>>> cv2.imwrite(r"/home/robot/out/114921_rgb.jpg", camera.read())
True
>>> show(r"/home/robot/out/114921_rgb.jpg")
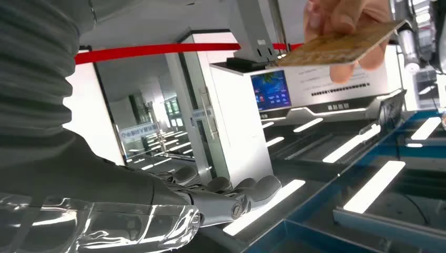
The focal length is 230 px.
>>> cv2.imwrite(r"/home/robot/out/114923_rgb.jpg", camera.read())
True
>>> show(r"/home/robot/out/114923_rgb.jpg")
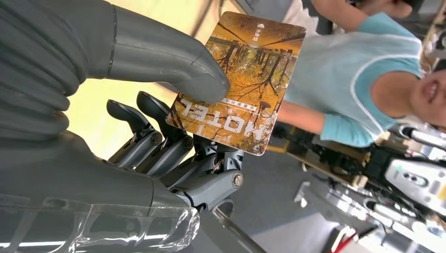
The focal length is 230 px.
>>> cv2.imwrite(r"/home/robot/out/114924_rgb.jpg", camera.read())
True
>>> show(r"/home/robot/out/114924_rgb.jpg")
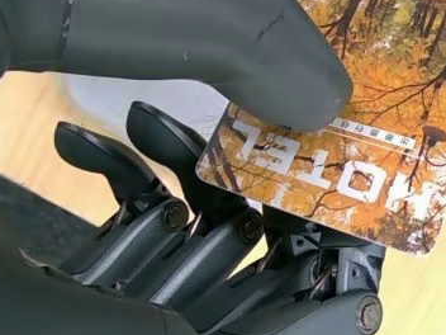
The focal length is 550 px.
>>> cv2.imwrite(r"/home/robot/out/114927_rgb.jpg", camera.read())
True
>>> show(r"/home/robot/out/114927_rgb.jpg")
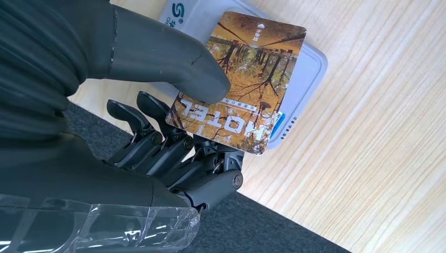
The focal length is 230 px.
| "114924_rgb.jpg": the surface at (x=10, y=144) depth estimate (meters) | 0.30 |
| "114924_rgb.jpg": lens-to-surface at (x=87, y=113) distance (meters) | 0.31 |
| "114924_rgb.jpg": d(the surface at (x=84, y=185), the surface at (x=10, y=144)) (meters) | 0.04 |
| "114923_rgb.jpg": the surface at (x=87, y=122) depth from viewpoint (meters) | 0.34 |
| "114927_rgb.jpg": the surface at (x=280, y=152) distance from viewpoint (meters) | 0.22 |
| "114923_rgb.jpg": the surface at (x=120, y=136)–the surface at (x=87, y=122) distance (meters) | 0.06 |
